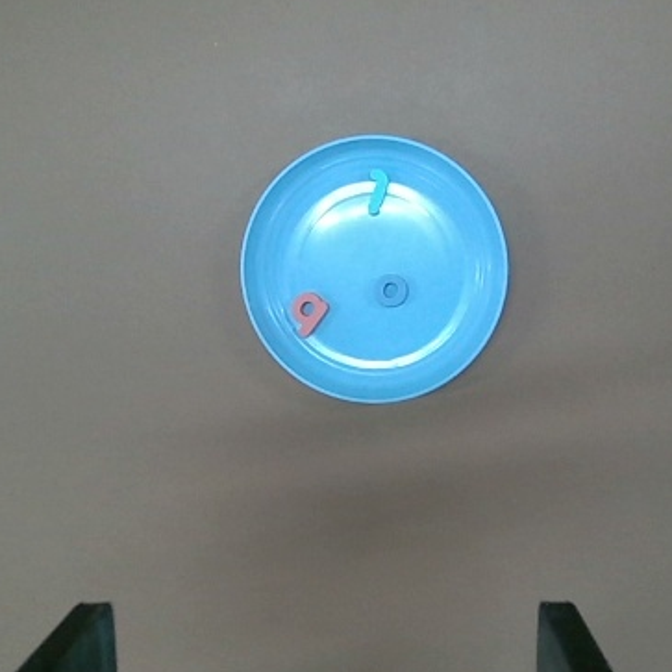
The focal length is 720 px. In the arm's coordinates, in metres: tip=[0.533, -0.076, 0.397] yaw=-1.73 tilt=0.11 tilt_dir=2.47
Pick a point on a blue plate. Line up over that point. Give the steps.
Blue plate: pixel (374, 254)
Spot straight below the gripper: (388, 334)
Gap right in the picture ≈ -0.010 m
Gap up in the picture ≈ 0.060 m
Picture right, in the arm's axes = (cos(yaw), sin(yaw)) = (cos(-1.73), sin(-1.73)) = (-0.159, -0.987)
Picture up, in the arm's axes = (-sin(yaw), cos(yaw)) = (0.987, -0.159)
Move = gap right × picture right + gap up × picture up = -0.010 × (-0.159, -0.987) + 0.060 × (0.987, -0.159) = (0.061, 0.000) m
Target = tip + move = (0.533, -0.076) + (0.061, 0.000) = (0.594, -0.076) m
Distance to move = √(0.061² + 0.000²) = 0.061 m
Lined up before moving (within 0.02 m)? 0.061 ≥ 0.02, so no
